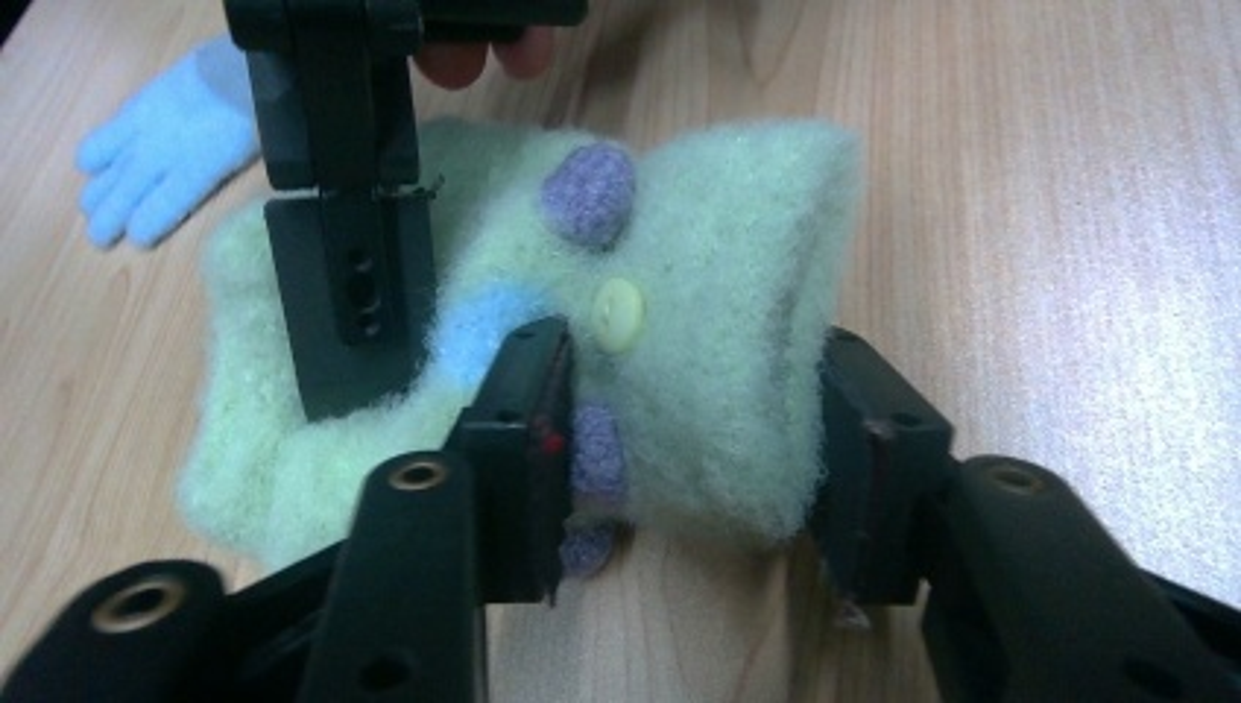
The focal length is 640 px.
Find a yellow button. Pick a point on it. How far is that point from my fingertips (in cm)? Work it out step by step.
Where the fingertips would meet: at (674, 394), depth ≈ 11.4 cm
Yellow button: at (616, 311), depth ≈ 9.0 cm
Forward = object depth - fingertip depth = 9.0 - 11.4 = -2.4 cm
Right of the fingertips ≈ -1.0 cm
Down from the fingertips ≈ -1.3 cm
Distance = √(forward² + right² + down²) = √((-2.4)² + (-1.0)² + (-1.3)²) = 2.9 cm
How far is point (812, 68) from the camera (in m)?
0.139
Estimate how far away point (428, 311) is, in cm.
9.7
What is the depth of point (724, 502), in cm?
7.9
